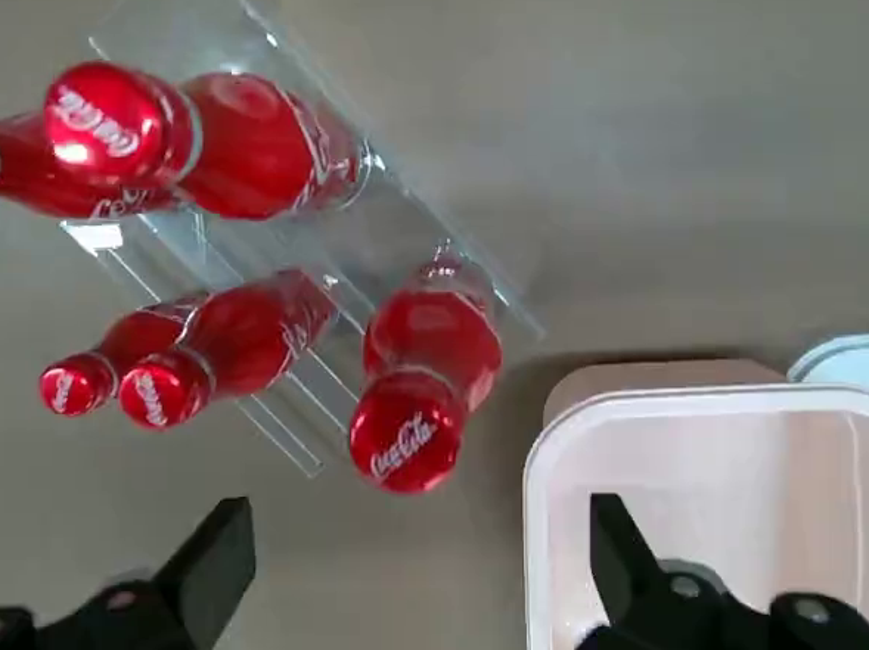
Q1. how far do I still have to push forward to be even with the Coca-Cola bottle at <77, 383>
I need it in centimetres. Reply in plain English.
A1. 12.0 cm forward.

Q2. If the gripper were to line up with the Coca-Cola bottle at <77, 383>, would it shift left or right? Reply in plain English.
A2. Left, I think.

